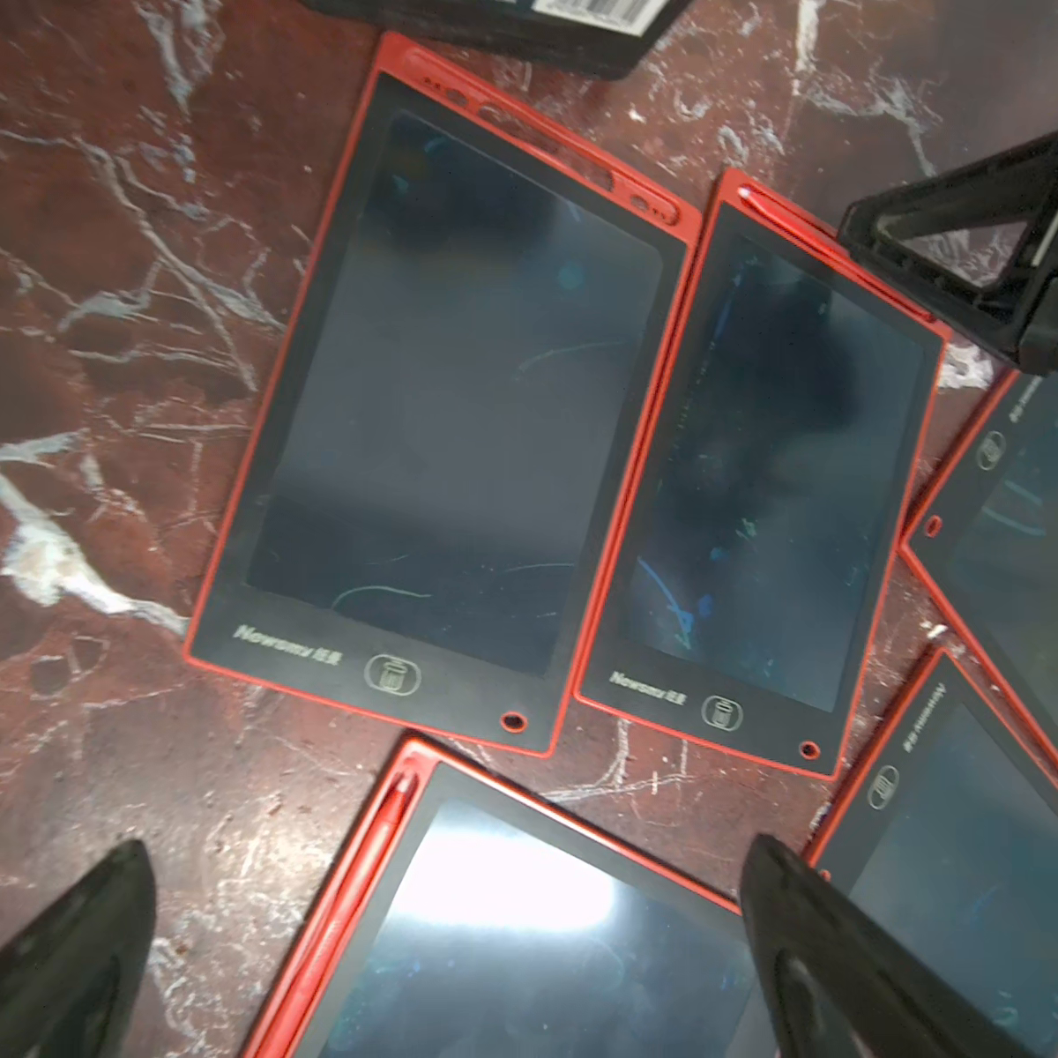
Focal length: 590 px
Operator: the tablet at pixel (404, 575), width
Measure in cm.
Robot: Roughly 14 centimetres.
